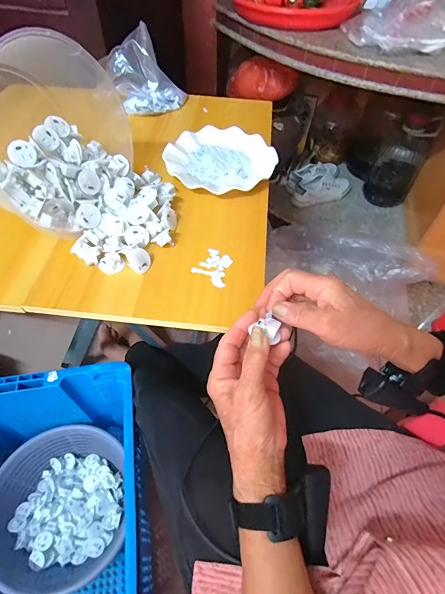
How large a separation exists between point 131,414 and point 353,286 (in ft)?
2.273

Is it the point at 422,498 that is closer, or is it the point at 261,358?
the point at 261,358

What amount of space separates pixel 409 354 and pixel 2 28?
990 mm

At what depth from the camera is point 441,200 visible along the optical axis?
45.70 inches

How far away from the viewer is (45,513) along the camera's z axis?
703 millimetres

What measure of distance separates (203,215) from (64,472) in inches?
26.06

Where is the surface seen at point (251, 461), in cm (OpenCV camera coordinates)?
(2.5, 14.3, 29.7)

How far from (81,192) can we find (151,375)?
30.2 centimetres

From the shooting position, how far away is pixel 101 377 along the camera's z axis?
0.633 meters

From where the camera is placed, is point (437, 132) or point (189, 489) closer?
point (189, 489)

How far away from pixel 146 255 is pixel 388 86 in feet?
2.548

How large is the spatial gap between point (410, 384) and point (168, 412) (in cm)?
31.7

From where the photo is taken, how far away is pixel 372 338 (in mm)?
316

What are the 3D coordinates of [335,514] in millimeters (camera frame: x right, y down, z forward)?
(128, 247, 384)

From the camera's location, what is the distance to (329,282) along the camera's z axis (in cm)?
33.1

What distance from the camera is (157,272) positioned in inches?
18.30

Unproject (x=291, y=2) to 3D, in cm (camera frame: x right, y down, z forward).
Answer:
(18.4, -78.1, 93.8)

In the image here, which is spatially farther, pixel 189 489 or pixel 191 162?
pixel 191 162

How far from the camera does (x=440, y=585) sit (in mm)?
265

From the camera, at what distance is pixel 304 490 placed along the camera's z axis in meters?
0.321

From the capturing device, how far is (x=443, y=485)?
384 mm

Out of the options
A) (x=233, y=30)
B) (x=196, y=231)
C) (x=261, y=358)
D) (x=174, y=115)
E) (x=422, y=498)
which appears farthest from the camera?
(x=233, y=30)

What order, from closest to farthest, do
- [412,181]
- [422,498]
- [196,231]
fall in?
[422,498], [196,231], [412,181]
